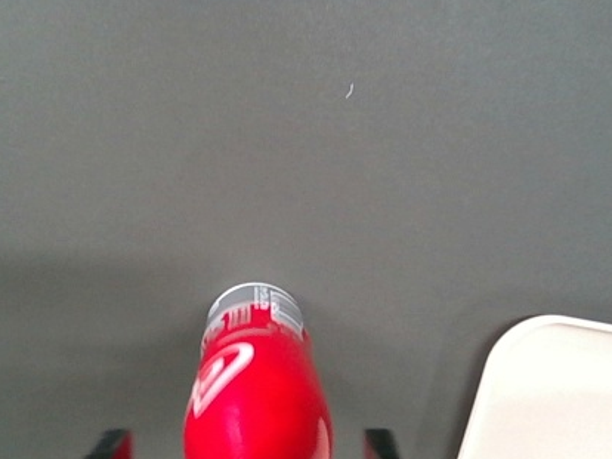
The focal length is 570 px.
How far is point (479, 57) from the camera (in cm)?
27.0
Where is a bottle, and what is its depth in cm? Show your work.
Location: (255, 419)
Edges: (184, 447), (331, 447)
Size in the image = 331 - 184 = 147 px
True size ~ 3.9 cm
Distance = focal length * true size / size in the image = 570 * 3.9 / 147 = 15.1 cm
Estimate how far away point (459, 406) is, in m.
0.315
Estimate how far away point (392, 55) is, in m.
0.267
